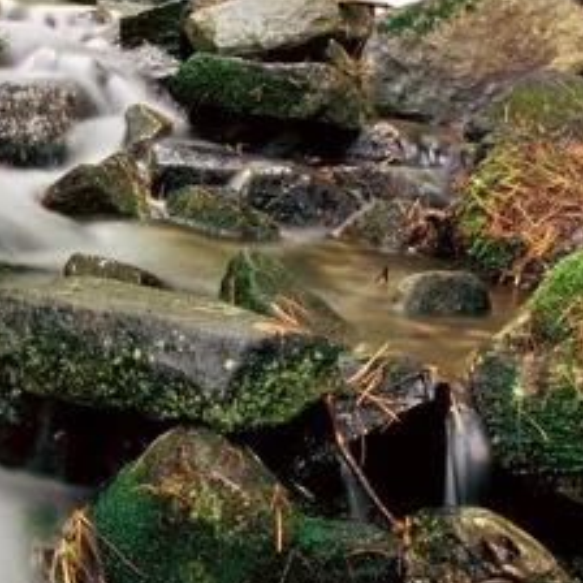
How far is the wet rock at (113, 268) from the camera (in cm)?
367.4
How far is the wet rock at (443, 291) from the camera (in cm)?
422.3
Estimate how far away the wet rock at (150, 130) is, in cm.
572.7
